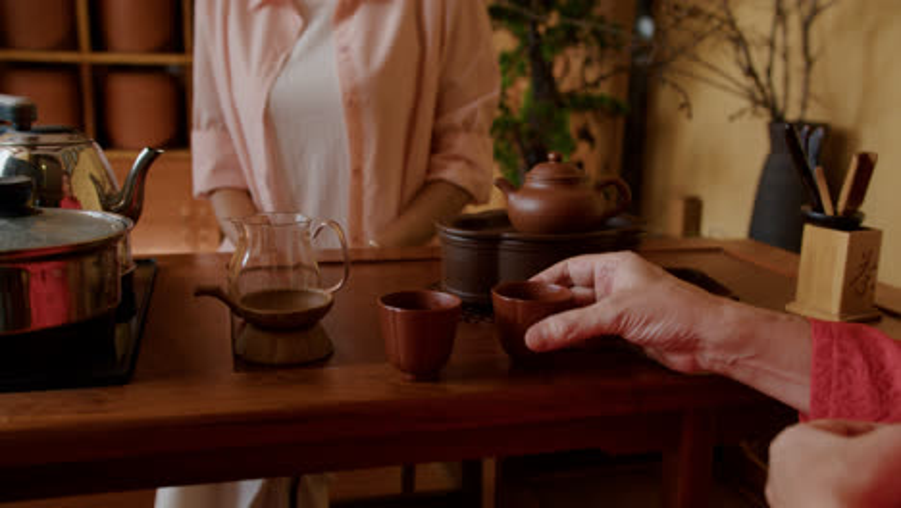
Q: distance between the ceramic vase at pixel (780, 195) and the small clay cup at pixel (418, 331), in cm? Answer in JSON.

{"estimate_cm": 122.5}

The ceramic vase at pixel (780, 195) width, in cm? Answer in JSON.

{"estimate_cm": 9.5}

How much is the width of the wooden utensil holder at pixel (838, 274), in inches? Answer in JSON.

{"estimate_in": 3.0}

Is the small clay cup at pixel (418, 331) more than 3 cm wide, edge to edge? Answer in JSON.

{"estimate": true}

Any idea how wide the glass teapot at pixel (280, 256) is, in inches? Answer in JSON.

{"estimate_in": 4.2}

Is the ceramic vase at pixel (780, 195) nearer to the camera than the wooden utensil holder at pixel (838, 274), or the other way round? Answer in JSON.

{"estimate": "wooden utensil holder"}

